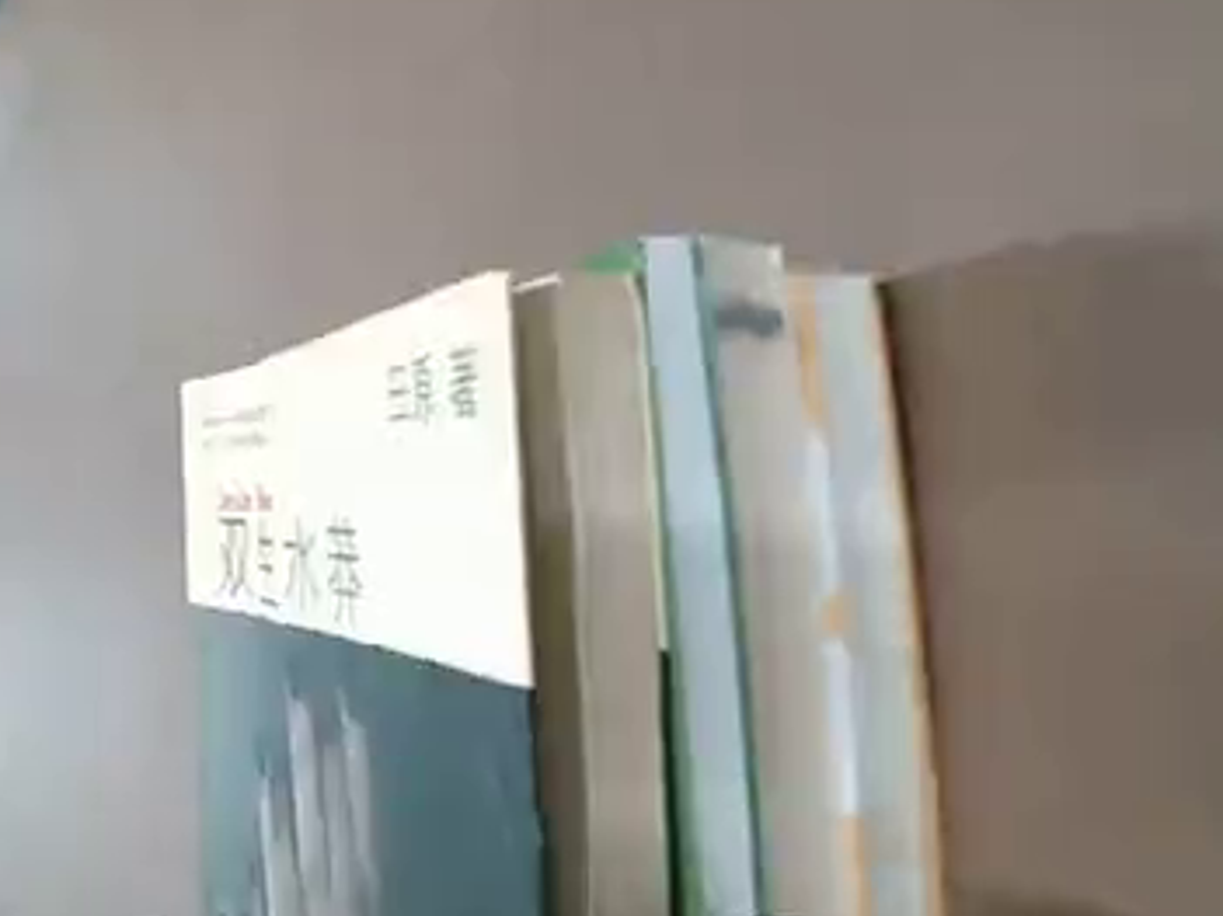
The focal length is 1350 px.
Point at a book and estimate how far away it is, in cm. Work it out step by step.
Location: (580, 322)
Edges: (543, 797), (668, 790)
Apparent size = √((668 − 543)² + (797 − 790)²) = 125 px
Physical size ≈ 1.6 cm
Distance = focal length × physical size / apparent size = 1350 × 1.6 / 125 = 17.3 cm
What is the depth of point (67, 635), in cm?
64.1
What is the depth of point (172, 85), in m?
0.516
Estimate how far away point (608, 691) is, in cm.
16.4
